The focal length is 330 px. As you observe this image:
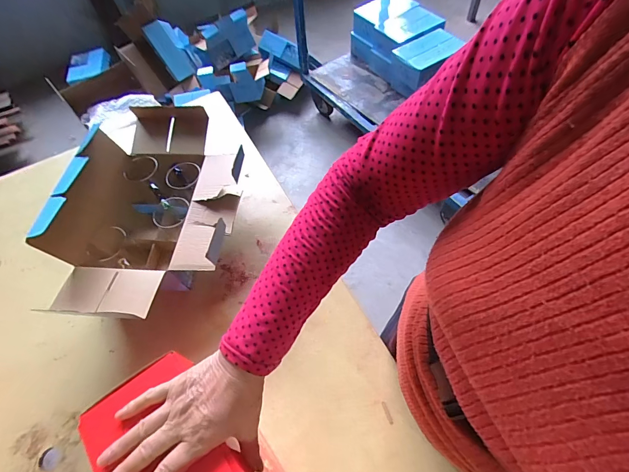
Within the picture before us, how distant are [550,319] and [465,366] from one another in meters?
0.091

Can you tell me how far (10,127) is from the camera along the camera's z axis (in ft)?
5.947

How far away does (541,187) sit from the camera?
0.688 ft

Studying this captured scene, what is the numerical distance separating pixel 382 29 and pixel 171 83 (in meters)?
1.152

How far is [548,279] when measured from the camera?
202mm

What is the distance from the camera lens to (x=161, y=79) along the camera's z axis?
1.808m

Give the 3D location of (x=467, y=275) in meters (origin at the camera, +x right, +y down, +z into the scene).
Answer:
(0.119, 0.031, 0.261)

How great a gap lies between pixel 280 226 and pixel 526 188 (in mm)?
620

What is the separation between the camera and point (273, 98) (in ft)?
6.509

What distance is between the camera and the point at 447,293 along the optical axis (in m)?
0.277

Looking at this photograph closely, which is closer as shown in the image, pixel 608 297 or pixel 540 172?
pixel 608 297

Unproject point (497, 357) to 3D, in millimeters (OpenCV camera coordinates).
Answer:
(131, 88, 240)

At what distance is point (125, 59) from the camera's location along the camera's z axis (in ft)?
5.532

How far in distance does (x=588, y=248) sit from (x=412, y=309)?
270 mm

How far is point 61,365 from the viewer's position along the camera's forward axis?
0.657 metres

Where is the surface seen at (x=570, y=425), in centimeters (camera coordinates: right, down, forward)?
(15.4, 11.4, 20.1)

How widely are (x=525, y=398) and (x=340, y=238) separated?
202 mm

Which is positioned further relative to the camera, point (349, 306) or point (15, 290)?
point (15, 290)

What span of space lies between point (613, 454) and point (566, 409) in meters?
0.027

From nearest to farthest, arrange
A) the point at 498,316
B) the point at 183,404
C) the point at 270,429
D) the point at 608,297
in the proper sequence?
the point at 608,297 < the point at 498,316 < the point at 183,404 < the point at 270,429

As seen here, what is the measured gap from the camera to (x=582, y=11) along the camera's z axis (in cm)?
17.9

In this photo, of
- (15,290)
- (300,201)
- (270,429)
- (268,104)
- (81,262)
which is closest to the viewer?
(270,429)

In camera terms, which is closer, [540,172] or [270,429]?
[540,172]
